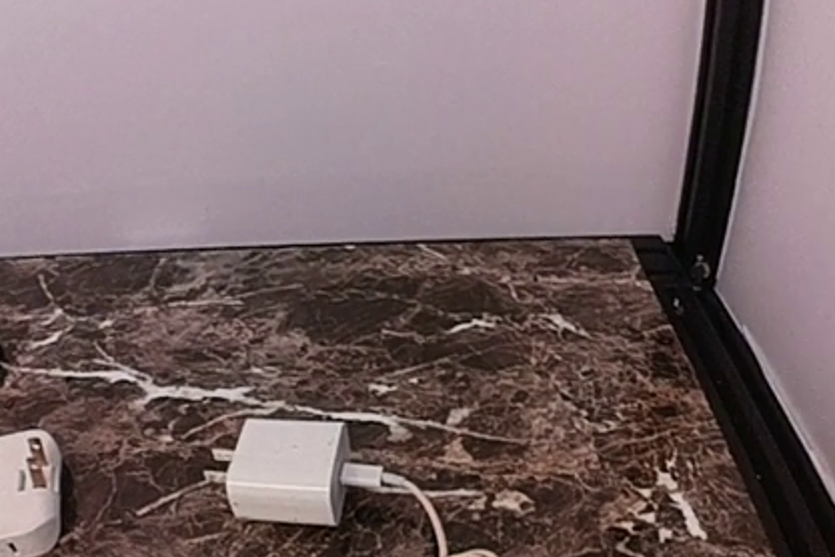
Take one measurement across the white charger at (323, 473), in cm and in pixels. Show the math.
Physical span ≈ 6.0 cm
Endpoints: (229, 467), (379, 478)
Span in the image = √((379 - 229)² + (478 - 467)²) = 150 px
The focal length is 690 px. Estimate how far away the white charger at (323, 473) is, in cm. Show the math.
Depth = focal length · physical span / span in the image = 690 · 6.0 / 150 = 27.6 cm
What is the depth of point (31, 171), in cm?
45.0
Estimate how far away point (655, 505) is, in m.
0.266
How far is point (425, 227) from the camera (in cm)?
48.7
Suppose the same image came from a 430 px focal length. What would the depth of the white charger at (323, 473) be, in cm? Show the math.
Depth = focal length · physical span / span in the image = 430 · 6.0 / 150 = 17.2 cm
